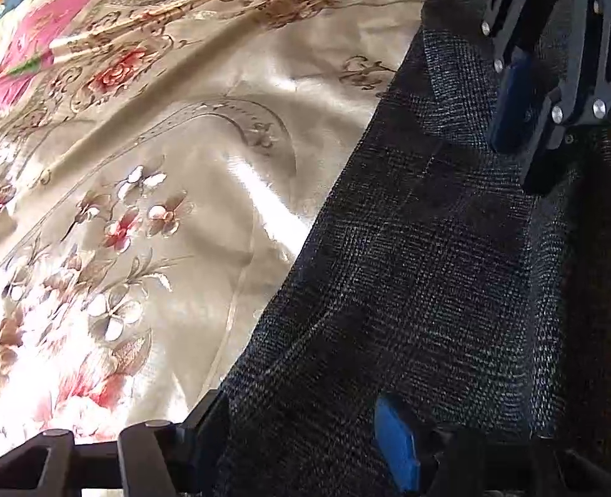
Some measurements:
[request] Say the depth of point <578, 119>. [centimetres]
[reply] 18.5 cm
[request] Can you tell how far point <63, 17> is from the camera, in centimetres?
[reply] 73.0 cm
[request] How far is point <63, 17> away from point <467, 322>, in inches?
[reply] 35.4 in
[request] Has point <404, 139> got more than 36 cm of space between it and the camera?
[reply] No
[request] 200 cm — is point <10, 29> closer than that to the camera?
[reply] Yes
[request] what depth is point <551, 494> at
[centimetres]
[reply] 6.2 cm
